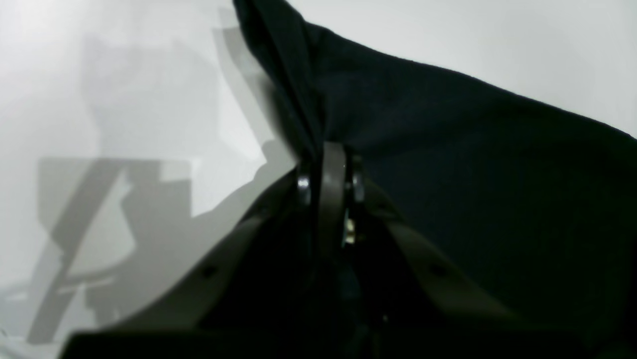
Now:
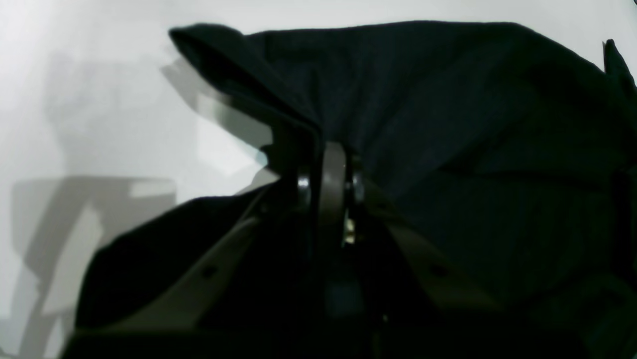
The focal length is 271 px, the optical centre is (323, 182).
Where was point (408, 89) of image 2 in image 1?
[439, 146]
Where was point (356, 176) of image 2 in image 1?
on the gripper
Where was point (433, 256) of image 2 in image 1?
on the gripper
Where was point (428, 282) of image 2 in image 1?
on the gripper
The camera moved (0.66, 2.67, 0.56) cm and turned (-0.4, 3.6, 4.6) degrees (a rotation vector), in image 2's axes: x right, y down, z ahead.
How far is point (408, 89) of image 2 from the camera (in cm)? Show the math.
In image 1: (439, 146)
Lens distortion: small
Without the rotation = (439, 146) rotated by (0.4, -3.6, -4.6) degrees = (416, 137)
Shift in y = 137 − 89 = 48 px
Pixels from centre = 137 − 182 = -45 px
Depth = (focal length × move down − pixels from centre × move ahead) / shift = (271 × 2.67 − (-45) × 0.56) / 48 = (723.57 − (-25.2)) / 48 = 748.77 / 48 = 15.6 cm
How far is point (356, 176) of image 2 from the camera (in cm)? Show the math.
In image 1: it moves with the camera, so can't triangulate
Depth by eye ≈ 9.8 cm
